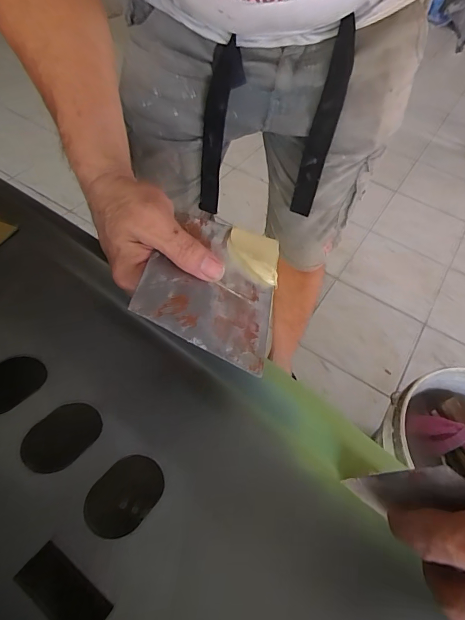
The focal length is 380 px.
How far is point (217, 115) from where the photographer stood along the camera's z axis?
46.8 centimetres

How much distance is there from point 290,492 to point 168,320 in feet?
0.57

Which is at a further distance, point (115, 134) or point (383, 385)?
point (383, 385)

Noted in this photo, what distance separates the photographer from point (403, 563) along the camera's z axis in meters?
0.27

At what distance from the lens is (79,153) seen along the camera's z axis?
30.2cm

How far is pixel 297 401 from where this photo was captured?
30.3 centimetres

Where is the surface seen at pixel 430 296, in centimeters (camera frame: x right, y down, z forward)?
(64.4, -4.5, 123.3)

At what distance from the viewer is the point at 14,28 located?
0.30 metres

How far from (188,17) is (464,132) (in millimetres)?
2205

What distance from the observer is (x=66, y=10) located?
0.30 m

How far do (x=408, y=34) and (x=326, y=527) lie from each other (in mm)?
506

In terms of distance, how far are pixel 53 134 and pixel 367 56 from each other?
1.88m

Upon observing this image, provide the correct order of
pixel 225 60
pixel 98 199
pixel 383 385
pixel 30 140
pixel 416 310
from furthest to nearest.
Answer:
pixel 30 140, pixel 416 310, pixel 383 385, pixel 225 60, pixel 98 199

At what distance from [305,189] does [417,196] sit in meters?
1.24

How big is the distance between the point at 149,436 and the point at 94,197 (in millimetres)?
221

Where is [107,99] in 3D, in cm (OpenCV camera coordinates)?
(-10.5, -17.6, 31.8)

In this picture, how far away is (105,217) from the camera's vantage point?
0.29 meters

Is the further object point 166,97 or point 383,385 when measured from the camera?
point 383,385

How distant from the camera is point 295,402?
0.990 feet

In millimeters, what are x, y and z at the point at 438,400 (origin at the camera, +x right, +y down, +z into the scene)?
(405, 177, 746)

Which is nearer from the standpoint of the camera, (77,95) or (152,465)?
(152,465)

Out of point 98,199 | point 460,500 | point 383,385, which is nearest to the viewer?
point 460,500

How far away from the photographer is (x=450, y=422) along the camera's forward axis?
68.9 cm
